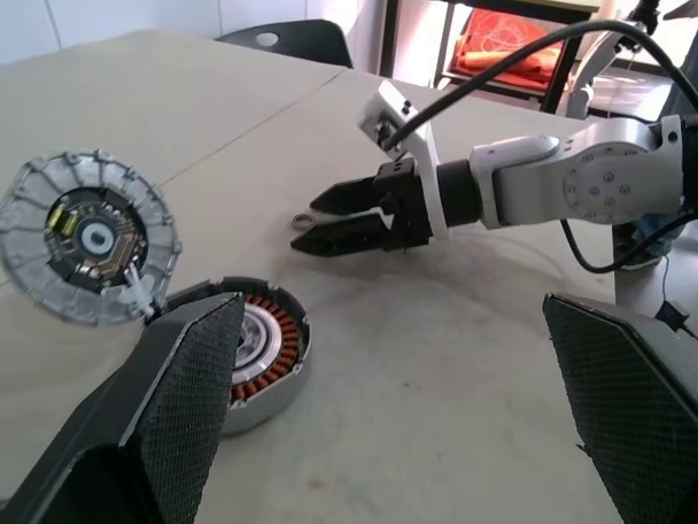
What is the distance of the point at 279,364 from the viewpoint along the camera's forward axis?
0.708 feet

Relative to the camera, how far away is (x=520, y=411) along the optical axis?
8.94 inches

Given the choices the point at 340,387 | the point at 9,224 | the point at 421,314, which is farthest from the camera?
the point at 421,314

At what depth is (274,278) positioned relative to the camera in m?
0.293

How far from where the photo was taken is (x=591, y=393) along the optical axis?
3.22 inches

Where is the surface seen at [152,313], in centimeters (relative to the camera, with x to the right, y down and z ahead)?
(-8.8, 2.3, 20.0)

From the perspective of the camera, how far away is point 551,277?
12.52 inches

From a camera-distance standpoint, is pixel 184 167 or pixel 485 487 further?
pixel 184 167

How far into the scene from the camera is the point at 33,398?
210mm

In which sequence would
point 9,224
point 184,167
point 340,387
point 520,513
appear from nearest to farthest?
point 9,224 < point 520,513 < point 340,387 < point 184,167

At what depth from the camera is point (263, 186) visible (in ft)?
1.250

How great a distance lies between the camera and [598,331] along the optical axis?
80 mm

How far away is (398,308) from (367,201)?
0.247 ft

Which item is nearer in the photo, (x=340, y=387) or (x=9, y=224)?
(x=9, y=224)

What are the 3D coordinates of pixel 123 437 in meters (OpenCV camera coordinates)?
(-0.029, 0.022, 0.056)

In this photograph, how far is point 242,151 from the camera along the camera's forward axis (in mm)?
433

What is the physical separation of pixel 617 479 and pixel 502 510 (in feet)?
0.446

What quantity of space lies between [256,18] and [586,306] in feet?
3.502

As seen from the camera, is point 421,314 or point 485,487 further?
point 421,314

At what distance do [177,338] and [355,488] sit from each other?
0.149m

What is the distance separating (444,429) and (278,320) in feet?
0.325

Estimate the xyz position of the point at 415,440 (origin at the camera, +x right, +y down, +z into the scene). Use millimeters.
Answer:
(31, 85, 211)

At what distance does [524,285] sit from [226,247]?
206 millimetres
